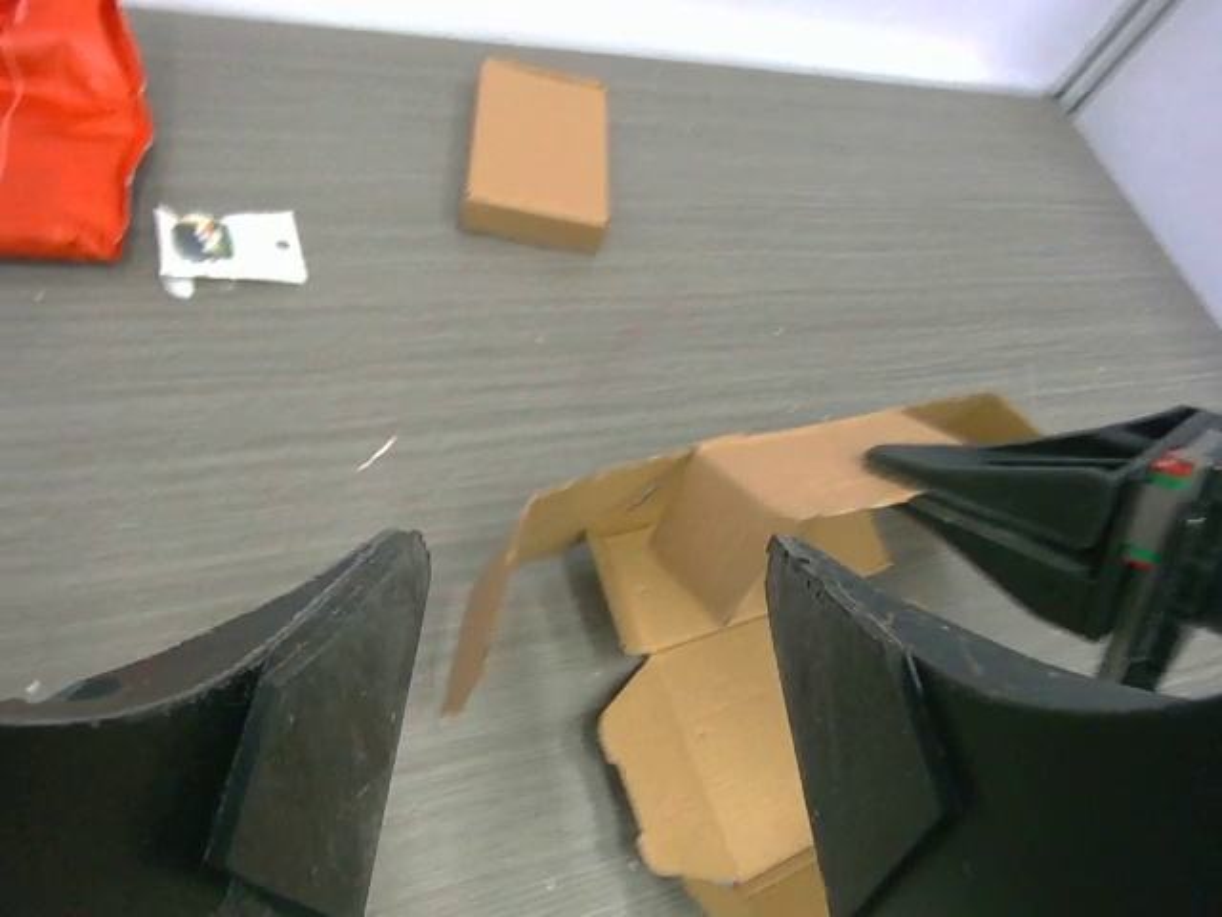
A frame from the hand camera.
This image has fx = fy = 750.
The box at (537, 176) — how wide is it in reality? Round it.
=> 3 in
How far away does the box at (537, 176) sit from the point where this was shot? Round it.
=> 17 in
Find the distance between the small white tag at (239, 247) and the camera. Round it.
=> 15 in
